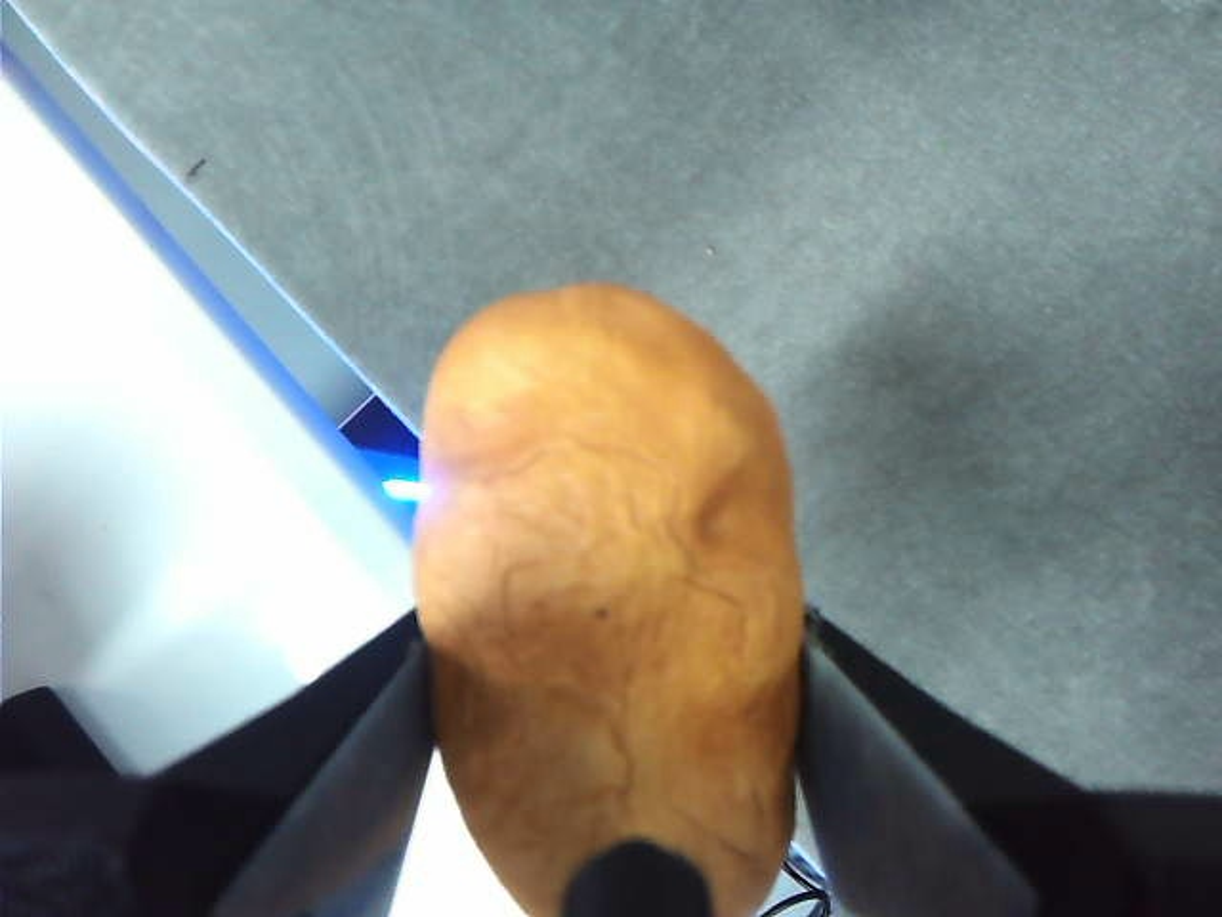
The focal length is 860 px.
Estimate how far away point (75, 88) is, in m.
0.295
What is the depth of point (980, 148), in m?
0.249
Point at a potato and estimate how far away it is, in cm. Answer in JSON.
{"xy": [608, 595], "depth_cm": 9.9}
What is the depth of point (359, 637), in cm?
28.5
